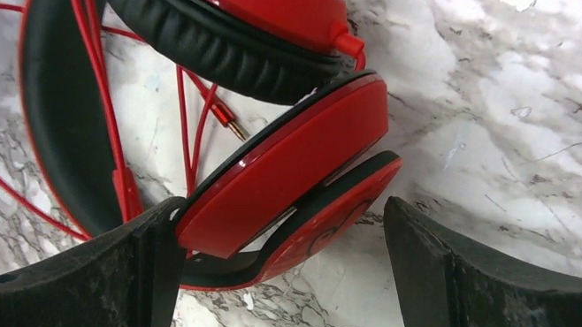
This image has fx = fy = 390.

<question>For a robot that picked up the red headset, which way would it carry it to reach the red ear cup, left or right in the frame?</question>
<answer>Right</answer>
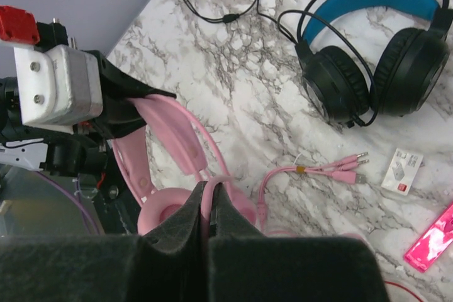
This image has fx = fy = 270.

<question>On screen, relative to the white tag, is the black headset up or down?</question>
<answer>Up</answer>
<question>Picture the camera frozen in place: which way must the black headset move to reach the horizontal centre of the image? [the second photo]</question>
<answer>Left</answer>
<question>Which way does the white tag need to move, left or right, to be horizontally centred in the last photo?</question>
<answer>Left</answer>
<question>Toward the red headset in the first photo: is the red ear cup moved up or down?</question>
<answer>Up</answer>
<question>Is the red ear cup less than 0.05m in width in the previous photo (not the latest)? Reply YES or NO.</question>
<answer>YES</answer>
